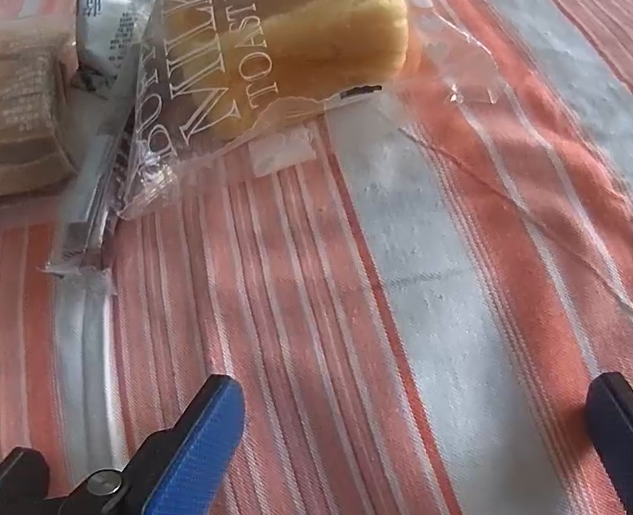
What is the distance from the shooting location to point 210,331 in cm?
14.0

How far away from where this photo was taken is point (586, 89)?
0.148m

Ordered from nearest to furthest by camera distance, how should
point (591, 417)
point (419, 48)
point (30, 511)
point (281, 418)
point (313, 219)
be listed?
point (30, 511)
point (591, 417)
point (281, 418)
point (313, 219)
point (419, 48)

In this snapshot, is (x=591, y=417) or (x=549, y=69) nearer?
(x=591, y=417)

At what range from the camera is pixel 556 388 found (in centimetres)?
11.0

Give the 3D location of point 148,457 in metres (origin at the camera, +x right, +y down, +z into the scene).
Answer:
(-0.034, 0.038, 0.086)

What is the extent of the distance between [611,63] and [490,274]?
10.3cm

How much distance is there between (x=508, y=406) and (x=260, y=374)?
6.5cm

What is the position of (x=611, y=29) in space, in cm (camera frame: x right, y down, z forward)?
(11.7, -9.4, 15.9)

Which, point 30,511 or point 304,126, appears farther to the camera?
point 304,126

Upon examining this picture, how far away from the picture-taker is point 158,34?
13.8 cm

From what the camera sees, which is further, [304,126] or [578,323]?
[304,126]

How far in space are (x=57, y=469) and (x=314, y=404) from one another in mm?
89

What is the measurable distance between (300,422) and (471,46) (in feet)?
0.473

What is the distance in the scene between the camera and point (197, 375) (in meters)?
0.135

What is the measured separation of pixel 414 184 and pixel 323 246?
0.109 ft

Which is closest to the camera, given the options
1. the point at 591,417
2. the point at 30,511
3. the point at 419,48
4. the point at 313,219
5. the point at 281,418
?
the point at 30,511

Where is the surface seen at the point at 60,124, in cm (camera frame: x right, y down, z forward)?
(-11.1, -5.4, 18.5)

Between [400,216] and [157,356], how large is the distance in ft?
0.274

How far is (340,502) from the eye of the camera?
11.1cm

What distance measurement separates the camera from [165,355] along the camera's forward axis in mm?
140

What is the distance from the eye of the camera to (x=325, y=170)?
0.510 ft

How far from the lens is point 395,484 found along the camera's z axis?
0.110 meters
